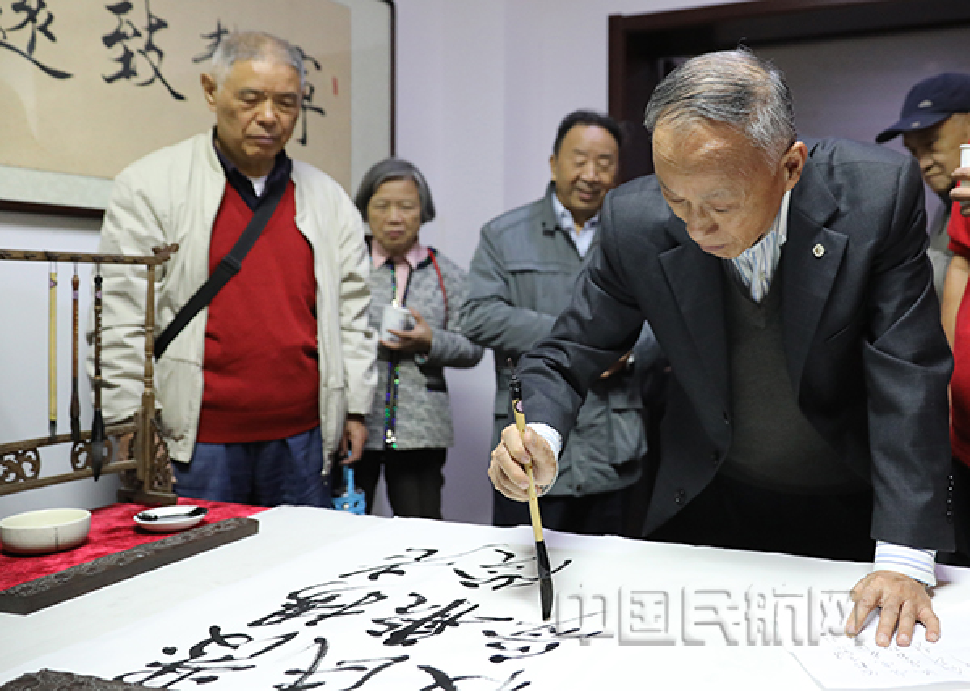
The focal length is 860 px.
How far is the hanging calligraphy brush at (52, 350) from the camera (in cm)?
150.2
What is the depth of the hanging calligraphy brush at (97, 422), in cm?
153.0
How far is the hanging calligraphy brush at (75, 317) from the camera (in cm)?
149.9
